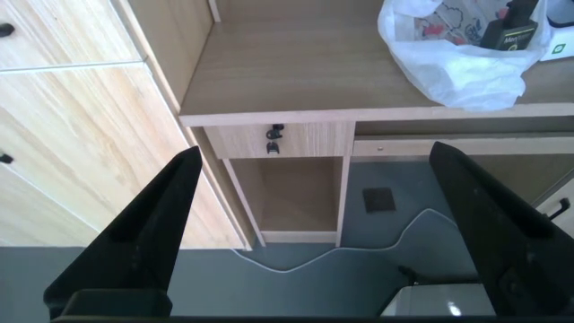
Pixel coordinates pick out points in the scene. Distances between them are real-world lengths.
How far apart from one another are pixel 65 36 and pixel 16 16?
57 millimetres

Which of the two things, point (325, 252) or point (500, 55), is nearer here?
point (500, 55)

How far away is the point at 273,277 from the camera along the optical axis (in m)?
1.029

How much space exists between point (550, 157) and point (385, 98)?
1.688ft

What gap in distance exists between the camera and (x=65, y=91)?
493 mm

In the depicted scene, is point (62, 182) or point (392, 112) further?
point (62, 182)

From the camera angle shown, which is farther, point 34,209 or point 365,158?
point 365,158

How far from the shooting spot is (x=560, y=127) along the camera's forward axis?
1.854 ft

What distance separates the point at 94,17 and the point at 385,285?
3.397 feet

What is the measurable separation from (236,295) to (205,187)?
19.24 inches

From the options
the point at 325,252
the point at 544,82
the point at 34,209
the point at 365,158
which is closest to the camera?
the point at 544,82

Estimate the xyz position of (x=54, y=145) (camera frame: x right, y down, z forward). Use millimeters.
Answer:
(-477, -47, 604)

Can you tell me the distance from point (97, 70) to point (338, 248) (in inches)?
35.52

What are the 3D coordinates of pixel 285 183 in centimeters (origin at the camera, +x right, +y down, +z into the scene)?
(0.2, 5.8, 109.7)

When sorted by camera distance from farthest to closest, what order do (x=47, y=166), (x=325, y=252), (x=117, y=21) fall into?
(x=325, y=252), (x=47, y=166), (x=117, y=21)

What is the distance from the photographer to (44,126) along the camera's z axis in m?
0.558

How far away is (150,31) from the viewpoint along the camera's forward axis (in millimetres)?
447

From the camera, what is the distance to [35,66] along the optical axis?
0.458 meters

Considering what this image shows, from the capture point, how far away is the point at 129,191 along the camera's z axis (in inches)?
28.75

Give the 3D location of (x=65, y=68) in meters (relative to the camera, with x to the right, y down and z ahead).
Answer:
(-0.346, -0.157, 0.458)

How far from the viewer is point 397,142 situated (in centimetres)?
58.7

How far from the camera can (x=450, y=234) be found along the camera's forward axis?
108.1 cm

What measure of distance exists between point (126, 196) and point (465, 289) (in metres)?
1.053
